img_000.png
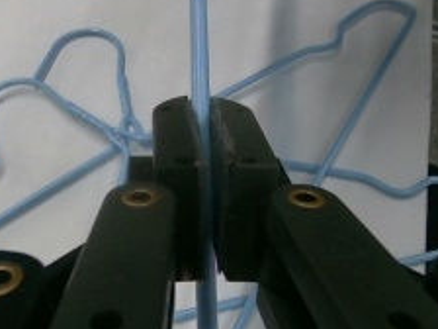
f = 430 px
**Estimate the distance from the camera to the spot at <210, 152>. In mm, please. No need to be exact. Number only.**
113

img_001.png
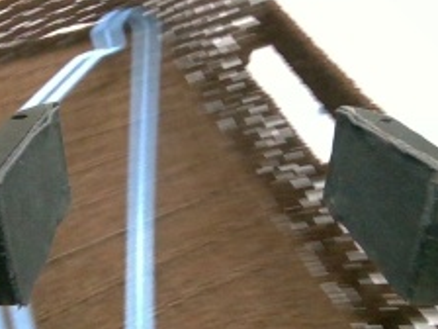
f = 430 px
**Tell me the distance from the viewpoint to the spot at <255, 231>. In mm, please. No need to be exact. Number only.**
276

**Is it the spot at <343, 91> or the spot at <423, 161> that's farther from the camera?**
spot at <343, 91>

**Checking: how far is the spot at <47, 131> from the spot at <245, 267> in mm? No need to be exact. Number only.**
186

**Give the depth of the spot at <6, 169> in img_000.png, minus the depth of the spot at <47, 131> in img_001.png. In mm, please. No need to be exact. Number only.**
133

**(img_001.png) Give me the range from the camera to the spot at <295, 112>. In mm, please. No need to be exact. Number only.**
239

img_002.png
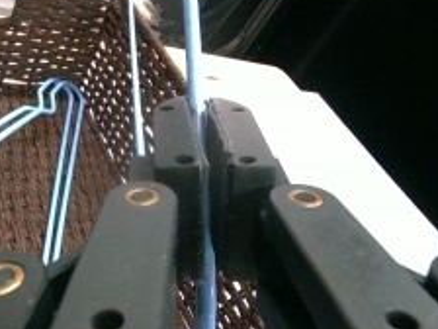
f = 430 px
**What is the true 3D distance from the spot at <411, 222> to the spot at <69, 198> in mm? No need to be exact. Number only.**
541

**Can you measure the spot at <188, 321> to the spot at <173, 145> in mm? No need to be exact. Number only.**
245

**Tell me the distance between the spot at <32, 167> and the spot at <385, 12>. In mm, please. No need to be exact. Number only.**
1331

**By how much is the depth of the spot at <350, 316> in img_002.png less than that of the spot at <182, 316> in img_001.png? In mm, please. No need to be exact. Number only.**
180

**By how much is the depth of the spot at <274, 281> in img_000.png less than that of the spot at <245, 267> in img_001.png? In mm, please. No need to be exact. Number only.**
177

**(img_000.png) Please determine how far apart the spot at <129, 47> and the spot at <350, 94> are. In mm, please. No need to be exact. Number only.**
147

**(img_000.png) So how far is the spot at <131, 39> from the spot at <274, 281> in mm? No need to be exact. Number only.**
242

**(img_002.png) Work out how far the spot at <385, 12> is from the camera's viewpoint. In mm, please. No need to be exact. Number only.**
1379

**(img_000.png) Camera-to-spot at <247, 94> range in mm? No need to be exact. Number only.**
272

